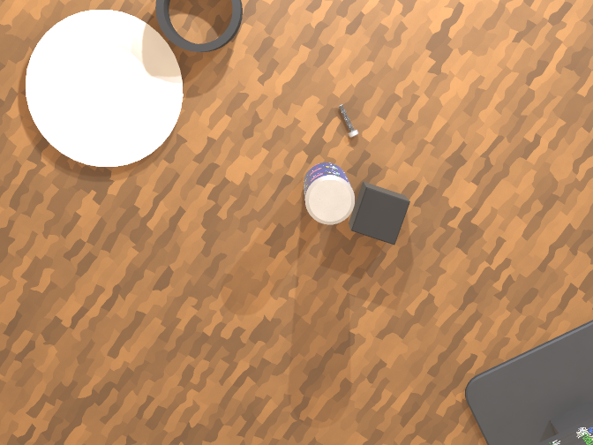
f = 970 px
For this image, is the camera closer to the can near x=328, y=193 or not, when compared with pixel x=584, y=404? Return JSON.
Answer:
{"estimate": true}
distance from camera to pixel x=146, y=150, in m? Round it. Return JSON.
Answer:
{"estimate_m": 1.14}
the depth at the plate near x=104, y=87, in m? Round it. Return JSON.
Answer:
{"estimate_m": 1.14}
Say the depth of the block near x=379, y=213. In m, please. Round it. Return JSON.
Answer:
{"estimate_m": 1.11}
